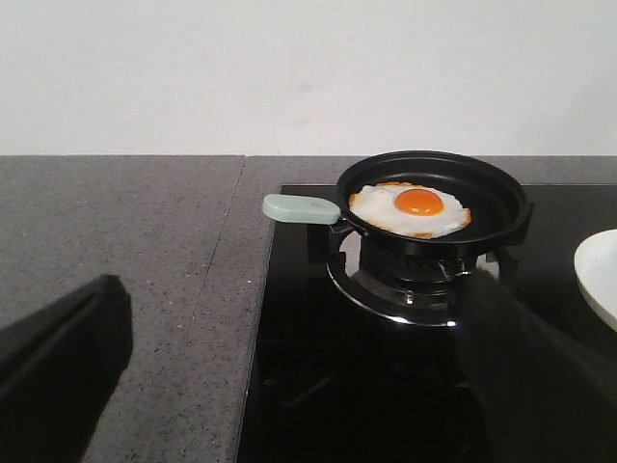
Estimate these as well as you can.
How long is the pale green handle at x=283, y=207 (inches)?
2.4 in
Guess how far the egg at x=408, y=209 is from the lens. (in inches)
16.7 in
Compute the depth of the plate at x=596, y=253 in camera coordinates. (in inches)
17.9 in
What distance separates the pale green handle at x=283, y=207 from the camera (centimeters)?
35.5 cm
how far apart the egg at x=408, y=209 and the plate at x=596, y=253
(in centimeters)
19.2 cm
